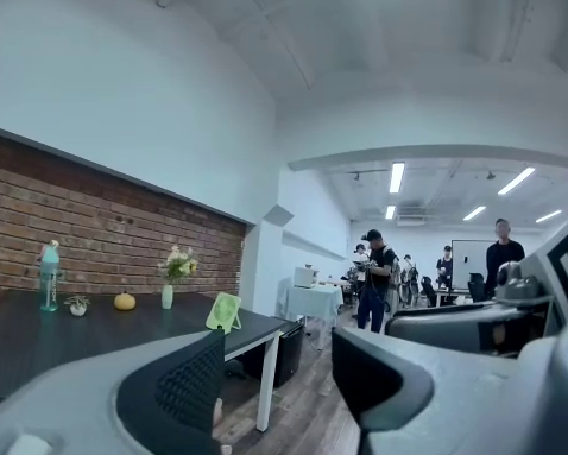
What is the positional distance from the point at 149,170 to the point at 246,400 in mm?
1667

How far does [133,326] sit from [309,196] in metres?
2.845

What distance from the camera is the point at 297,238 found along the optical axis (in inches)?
106.28

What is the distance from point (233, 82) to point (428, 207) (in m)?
5.860

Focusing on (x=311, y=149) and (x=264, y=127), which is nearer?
(x=311, y=149)

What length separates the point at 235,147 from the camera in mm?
1528

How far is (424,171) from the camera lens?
3217 mm

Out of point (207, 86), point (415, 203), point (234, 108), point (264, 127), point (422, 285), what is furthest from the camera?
point (415, 203)

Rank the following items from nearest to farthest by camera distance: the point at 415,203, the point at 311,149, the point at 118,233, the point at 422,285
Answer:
1. the point at 118,233
2. the point at 311,149
3. the point at 422,285
4. the point at 415,203

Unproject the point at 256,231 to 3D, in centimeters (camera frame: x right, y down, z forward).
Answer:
(-27.9, 3.4, 177.6)

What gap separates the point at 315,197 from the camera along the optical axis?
326.8 centimetres

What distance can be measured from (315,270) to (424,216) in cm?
451.6

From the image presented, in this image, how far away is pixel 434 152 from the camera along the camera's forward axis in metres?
1.300

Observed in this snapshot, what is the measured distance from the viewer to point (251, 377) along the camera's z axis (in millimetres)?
1249

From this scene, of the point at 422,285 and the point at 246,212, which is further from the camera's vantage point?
the point at 422,285

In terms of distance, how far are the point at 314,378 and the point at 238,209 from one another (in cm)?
172.0

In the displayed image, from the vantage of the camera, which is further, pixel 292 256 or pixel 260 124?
pixel 292 256

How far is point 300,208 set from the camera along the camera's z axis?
104.56 inches

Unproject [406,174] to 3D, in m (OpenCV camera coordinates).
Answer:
(2.695, -1.219, 3.458)

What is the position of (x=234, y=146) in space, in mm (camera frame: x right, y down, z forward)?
(-438, -728, 1521)

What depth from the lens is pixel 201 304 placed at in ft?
3.188

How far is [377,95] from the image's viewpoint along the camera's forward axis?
5.103ft

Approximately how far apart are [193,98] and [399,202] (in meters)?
5.625
